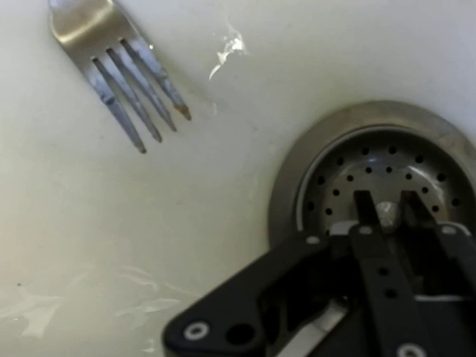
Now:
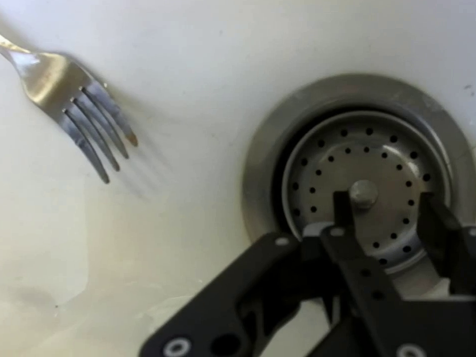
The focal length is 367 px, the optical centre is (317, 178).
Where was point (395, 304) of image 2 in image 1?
on the gripper
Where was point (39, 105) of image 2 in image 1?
[64, 46]
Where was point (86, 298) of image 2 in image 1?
[61, 279]
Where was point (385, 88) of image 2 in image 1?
[435, 125]
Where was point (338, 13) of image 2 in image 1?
[407, 41]
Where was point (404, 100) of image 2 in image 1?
[450, 141]
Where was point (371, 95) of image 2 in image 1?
[421, 129]
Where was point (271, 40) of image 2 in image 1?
[337, 48]
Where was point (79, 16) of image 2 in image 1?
out of view
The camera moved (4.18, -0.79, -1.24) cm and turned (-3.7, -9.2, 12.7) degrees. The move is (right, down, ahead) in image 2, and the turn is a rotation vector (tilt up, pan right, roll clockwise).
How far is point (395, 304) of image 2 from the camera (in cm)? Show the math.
Match in image 1: it moves with the camera, so can't triangulate
Depth ≈ 8.4 cm
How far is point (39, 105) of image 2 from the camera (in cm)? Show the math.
Match in image 1: (64, 46)
Lens distortion: small
With the camera's turn undone = (64, 46) rotated by (3.7, 9.2, -12.7) degrees = (116, 82)
Shift in x = 116 − 39 = 77 px
Pixels from centre = 116 − 317 = -201 px
Depth = (focal length × move right − pixels from centre × move ahead) ÷ shift = (367 × 4.18 − (-201) × (-1.24)) ÷ 77 = (1534.06 − 249.24) ÷ 77 = 1284.82 ÷ 77 = 16.7 cm
